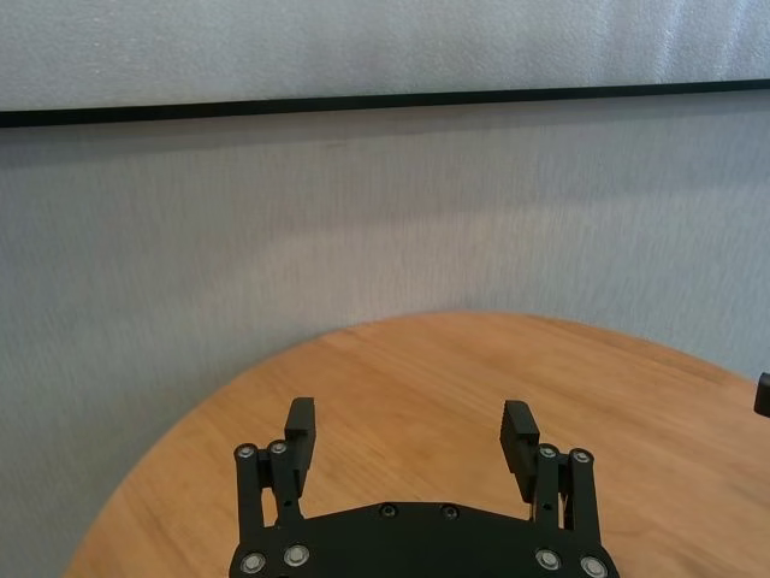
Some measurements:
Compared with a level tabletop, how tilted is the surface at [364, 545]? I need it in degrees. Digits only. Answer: 5
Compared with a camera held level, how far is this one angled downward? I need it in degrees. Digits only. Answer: 27
